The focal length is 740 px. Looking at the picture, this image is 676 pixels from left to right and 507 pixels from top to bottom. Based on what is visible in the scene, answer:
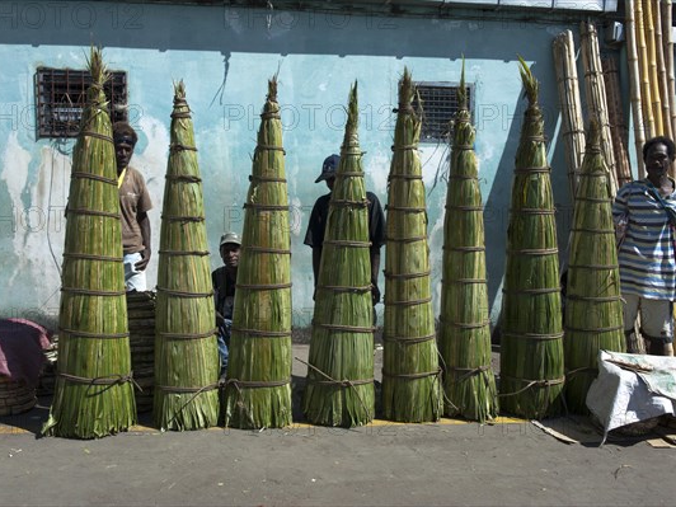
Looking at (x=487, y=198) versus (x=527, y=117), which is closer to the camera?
(x=527, y=117)

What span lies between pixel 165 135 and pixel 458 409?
360 cm

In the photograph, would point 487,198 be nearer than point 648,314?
No

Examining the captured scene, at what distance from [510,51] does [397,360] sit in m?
3.74

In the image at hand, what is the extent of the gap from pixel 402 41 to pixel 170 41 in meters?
2.09

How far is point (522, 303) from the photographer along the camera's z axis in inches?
187

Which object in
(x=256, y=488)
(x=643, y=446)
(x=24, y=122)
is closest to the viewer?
(x=256, y=488)

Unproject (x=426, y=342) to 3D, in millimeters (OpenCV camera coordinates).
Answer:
(550, 553, 4602)

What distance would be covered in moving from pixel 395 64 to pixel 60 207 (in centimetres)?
328

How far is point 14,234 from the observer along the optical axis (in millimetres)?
6528

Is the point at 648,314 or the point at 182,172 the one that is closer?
the point at 182,172

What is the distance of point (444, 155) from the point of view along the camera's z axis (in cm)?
695

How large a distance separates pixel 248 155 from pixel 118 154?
6.28 feet

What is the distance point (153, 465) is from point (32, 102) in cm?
385

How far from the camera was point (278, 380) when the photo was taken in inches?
176

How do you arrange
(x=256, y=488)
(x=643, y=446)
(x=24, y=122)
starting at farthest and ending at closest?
(x=24, y=122), (x=643, y=446), (x=256, y=488)

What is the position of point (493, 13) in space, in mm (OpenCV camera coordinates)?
(1461, -2254, 6934)

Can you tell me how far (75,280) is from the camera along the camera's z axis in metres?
4.27

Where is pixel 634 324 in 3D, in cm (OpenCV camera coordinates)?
(214, 51, 532)

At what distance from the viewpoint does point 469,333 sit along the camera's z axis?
15.3 feet

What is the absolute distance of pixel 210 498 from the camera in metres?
3.62

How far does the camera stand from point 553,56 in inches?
276

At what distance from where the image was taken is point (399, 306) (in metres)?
4.59
